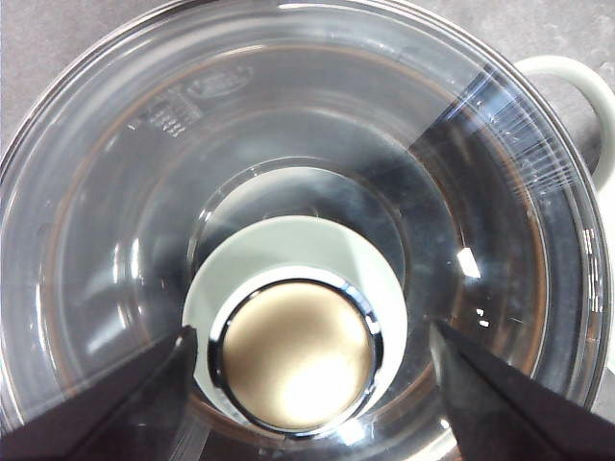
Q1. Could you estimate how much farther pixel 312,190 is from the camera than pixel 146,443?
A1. Close to 17.5 cm.

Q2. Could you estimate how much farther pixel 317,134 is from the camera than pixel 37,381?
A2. Close to 7.8 cm.

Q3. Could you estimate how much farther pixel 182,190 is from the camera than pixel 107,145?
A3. Close to 6.4 cm.

